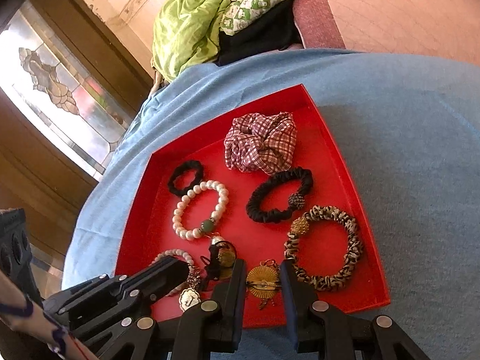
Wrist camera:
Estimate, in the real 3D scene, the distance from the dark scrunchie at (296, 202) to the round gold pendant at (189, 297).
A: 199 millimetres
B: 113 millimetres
B
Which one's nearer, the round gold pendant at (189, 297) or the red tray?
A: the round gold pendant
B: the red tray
A
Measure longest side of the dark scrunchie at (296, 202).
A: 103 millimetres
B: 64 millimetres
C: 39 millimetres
B
